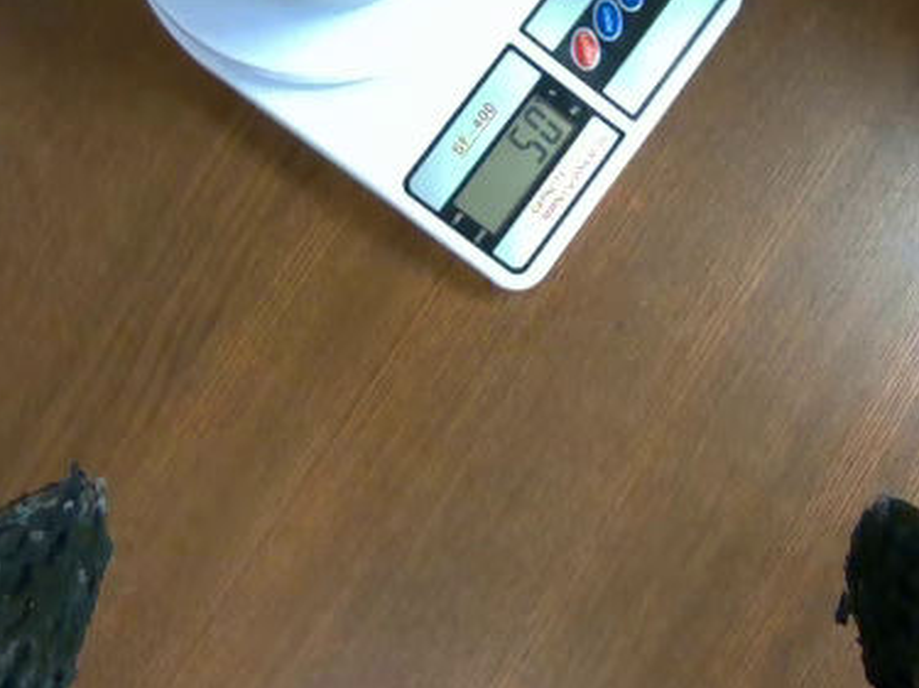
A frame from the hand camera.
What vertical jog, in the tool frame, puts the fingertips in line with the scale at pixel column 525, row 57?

7 millimeters up.

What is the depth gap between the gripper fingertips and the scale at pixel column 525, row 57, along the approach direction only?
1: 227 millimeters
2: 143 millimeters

1

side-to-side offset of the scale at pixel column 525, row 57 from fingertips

13 millimeters right.

